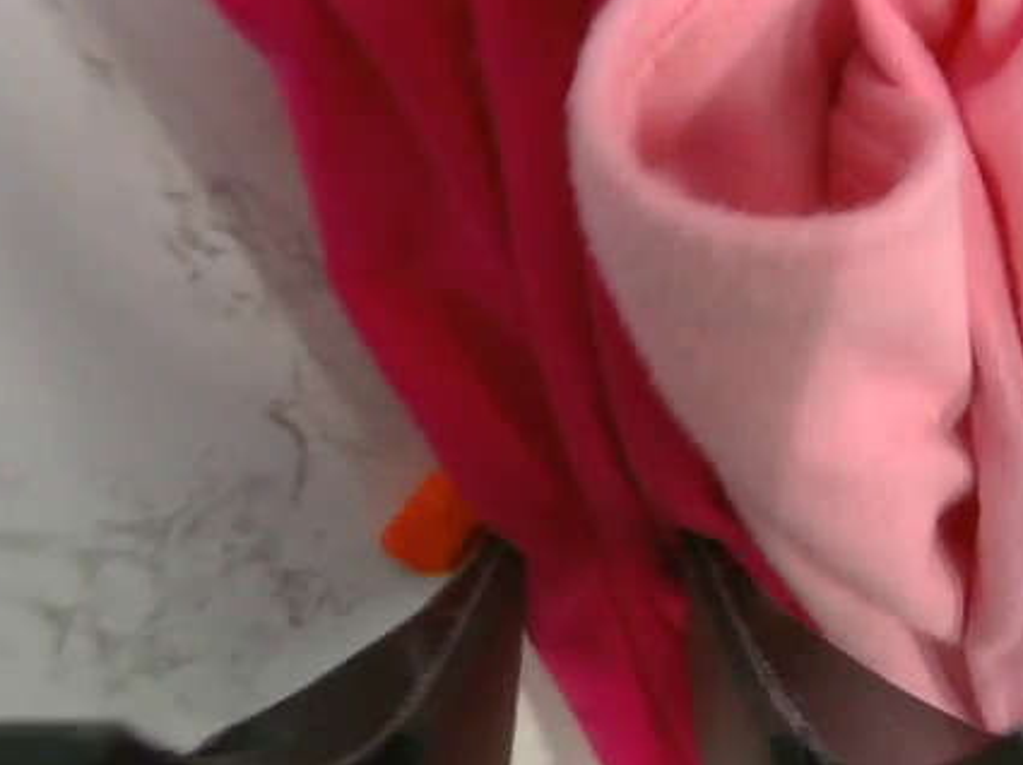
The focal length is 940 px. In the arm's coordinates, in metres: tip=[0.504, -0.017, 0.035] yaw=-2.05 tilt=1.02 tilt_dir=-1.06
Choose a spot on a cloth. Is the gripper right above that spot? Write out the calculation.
Cloth: at (983, 181)
Going straight down, the gripper lands at: (599, 557)
Error right in the image ≈ -0.008 m, ignoring height (the point only appears right of the landing spot because of the viewpoint)
Error up in the image ≈ 0.049 m
Image right, in the arm's axes = (cos(yaw), sin(yaw)) = (cos(-2.05), sin(-2.05)) = (-0.461, -0.887)
Image up, in the arm's axes = (-sin(yaw), cos(yaw)) = (0.887, -0.461)
Move = error right * image right + error up * image up = -0.008 * (-0.461, -0.887) + 0.049 * (0.887, -0.461) = (0.047, -0.015) m
Goal = tip + move = (0.504, -0.017) + (0.047, -0.015) = (0.551, -0.032) m
Length of the move = sqrt(0.047^2 + (-0.015)^2) = 0.049 m
Lined up (within 0.02 m)? 0.049 >= 0.02, so no
